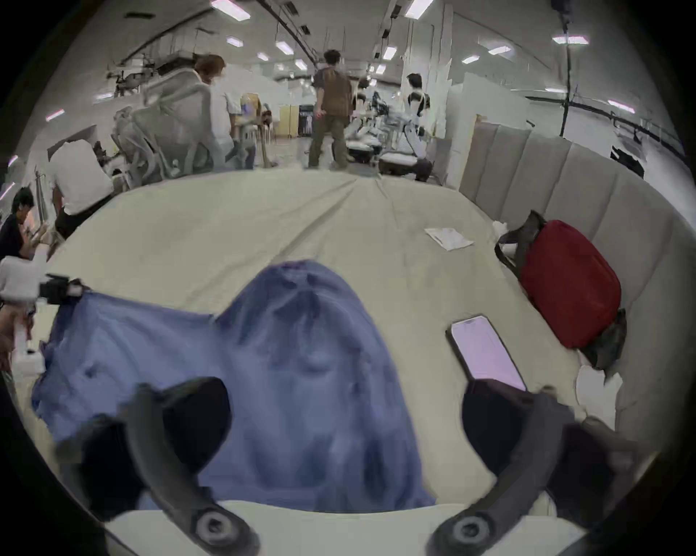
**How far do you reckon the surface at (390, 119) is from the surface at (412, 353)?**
Measured point to point, the surface at (390, 119) and the surface at (412, 353) are 3239 mm apart.

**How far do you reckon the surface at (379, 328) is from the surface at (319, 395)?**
Measured point to point, the surface at (379, 328) and the surface at (319, 395) are 108 mm apart.

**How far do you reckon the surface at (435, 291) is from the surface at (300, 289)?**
Measured point to point, the surface at (435, 291) and the surface at (300, 289) are 197 mm apart.

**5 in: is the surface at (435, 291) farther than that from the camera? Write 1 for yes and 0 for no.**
1

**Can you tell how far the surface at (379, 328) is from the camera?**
The surface at (379, 328) sits 240 mm from the camera.

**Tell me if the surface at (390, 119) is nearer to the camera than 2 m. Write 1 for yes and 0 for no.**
0

